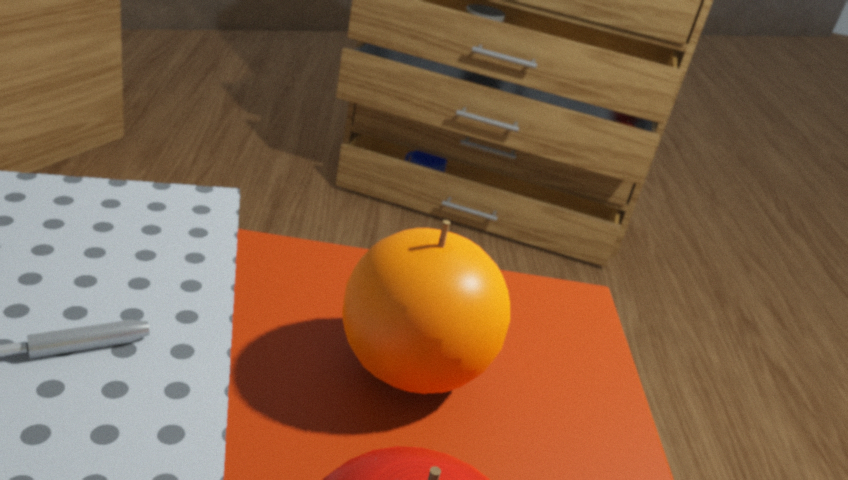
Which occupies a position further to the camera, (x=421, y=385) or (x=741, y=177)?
(x=741, y=177)

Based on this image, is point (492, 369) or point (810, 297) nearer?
point (492, 369)

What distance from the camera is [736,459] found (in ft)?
4.369

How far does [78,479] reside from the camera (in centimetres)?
23.3

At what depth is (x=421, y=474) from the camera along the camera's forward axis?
18.5 cm

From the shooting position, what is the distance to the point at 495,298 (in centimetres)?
27.2

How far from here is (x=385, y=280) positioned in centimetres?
26.6

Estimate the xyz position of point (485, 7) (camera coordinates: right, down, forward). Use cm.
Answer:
(13.8, -52.1, 171.9)

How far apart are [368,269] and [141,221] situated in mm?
139

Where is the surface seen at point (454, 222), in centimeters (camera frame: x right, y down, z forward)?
(7.3, -4.2, 184.5)

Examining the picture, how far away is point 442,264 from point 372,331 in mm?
34

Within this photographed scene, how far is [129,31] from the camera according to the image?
2507 millimetres

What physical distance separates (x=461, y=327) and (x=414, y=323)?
1.6cm

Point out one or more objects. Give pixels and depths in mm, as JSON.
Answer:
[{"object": "plug", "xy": [78, 338], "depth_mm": 274}]

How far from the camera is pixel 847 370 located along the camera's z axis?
162.2 centimetres

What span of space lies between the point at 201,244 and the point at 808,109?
3.320 metres

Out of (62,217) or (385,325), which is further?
(62,217)

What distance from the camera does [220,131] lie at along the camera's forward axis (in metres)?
2.024
